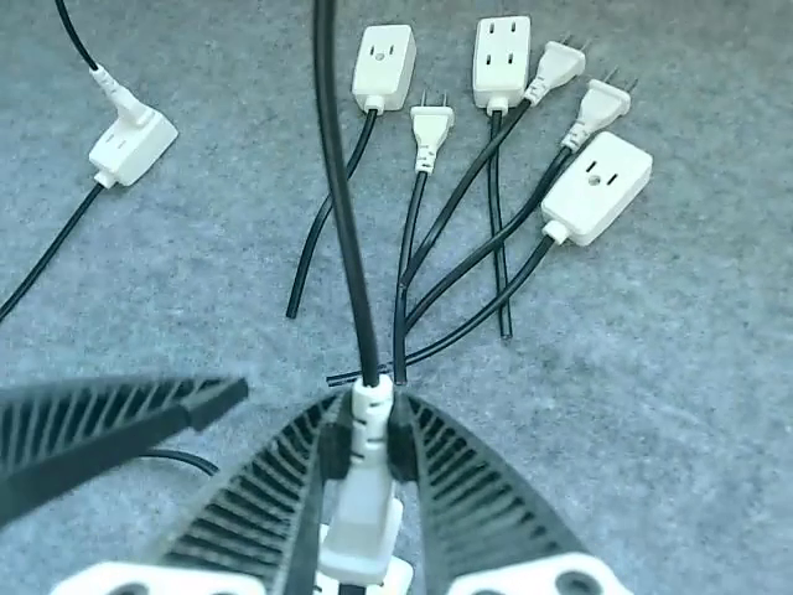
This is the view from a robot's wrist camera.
Q: Along the camera's axes, how far is it from the white held plug at (363, 496) to the square socket at (596, 186) in each of left/right, up/down and forward/back? Use centimetres.
A: Right: 9.6 cm / up: 9.6 cm / forward: 13.5 cm.
Q: Answer down or up: on screen, which way is the double socket at (501, 60) from the white held plug at (363, 496)?
A: Up.
Q: To be at the white held plug at (363, 496), must the small socket at (383, 65) go farther from the camera or closer to it?
A: Closer.
Q: Reply with right or left: which side of the double socket at (501, 60) is the white held plug at (363, 496) on in the image?
A: Left.
Q: In image coordinates, must the small socket at (383, 65) move up or down to reach the white held plug at (363, 496)?
A: Down.
Q: When the small socket at (383, 65) is moved to the square socket at (596, 186), does it go right or left in the photo?
A: Right.
Q: Thinking about the double socket at (501, 60), would the white held plug at (363, 496) need to go farther away from the camera or closer to the camera to end up in the same spot?
A: Farther.
